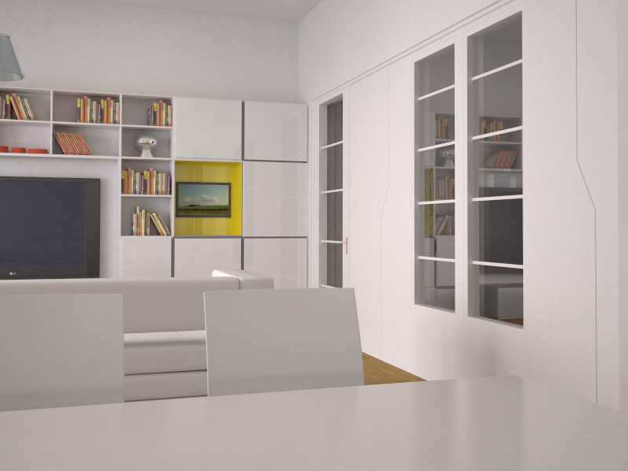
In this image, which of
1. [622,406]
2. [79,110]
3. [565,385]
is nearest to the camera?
[622,406]

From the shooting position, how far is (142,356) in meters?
3.45

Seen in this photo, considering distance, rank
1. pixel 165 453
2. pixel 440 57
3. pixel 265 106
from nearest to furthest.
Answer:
pixel 165 453 < pixel 440 57 < pixel 265 106

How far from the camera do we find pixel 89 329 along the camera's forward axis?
1929mm

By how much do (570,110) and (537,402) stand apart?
2416mm

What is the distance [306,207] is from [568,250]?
4.31 m

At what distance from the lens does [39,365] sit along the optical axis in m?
1.87

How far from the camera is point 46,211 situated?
7058mm

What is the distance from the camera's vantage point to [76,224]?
7.16m

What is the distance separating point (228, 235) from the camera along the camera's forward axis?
746 cm

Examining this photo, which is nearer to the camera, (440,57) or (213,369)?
(213,369)

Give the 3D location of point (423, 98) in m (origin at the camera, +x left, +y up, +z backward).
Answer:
(-0.82, 1.04, -5.24)

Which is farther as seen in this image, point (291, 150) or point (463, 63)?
point (291, 150)

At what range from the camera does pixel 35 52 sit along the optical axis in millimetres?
7155

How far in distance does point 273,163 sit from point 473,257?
136 inches

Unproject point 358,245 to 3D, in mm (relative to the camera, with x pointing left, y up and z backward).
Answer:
(-407, -88, -6357)

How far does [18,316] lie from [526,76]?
3.11 metres

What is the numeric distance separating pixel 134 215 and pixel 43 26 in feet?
7.22

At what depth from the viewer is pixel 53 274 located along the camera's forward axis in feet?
23.3

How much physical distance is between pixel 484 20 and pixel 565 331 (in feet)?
6.52

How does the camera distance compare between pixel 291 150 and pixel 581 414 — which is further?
pixel 291 150

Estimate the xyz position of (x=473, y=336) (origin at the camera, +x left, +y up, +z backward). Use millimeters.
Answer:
(-1027, -649, -4535)

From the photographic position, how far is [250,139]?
7505 millimetres
